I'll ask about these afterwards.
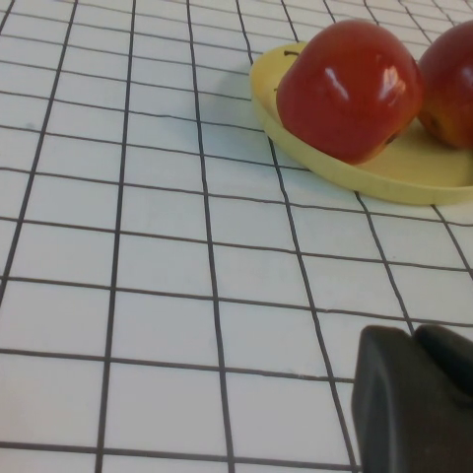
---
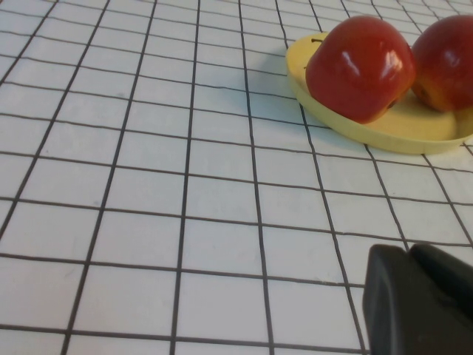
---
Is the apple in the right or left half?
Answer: Right
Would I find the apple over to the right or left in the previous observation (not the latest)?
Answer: Right
